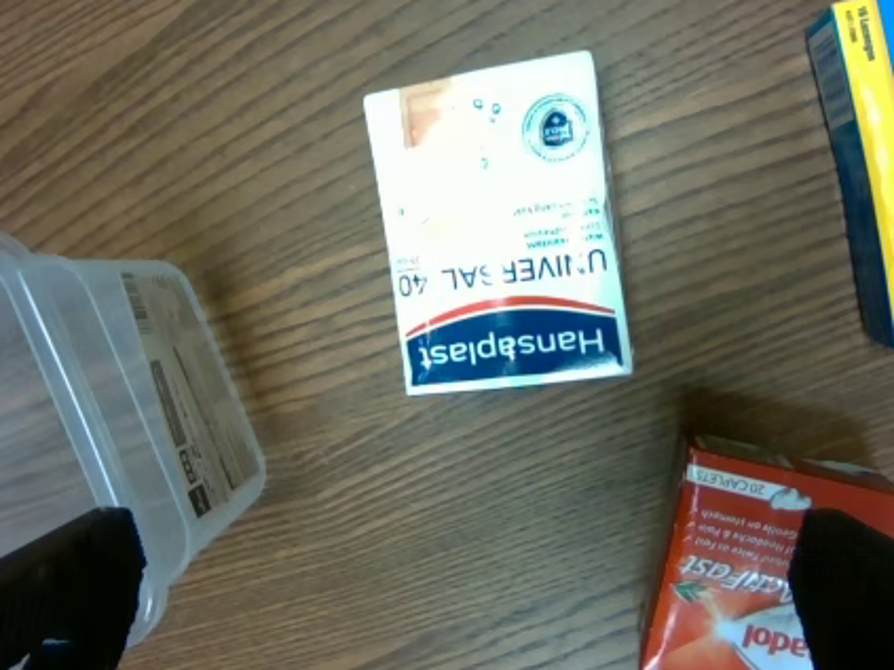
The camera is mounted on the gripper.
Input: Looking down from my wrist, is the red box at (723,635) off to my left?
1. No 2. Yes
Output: 1. No
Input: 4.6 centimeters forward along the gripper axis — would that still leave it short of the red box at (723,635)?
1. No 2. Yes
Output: 2. Yes
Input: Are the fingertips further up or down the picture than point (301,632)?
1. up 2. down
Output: 1. up
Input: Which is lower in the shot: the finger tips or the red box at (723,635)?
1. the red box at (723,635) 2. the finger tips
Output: 1. the red box at (723,635)
